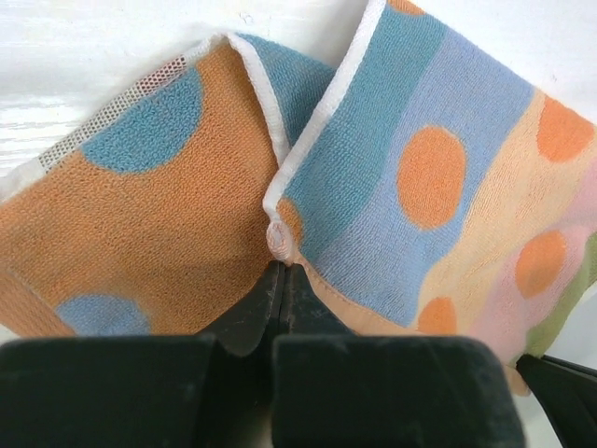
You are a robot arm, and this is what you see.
At what distance from the camera does the point at 414,212 appear? I need it in cm. 16.1
Point to the cloth, then give the depth in cm. 420,186, 16.0 cm
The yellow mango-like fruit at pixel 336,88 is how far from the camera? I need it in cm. No yellow mango-like fruit in view
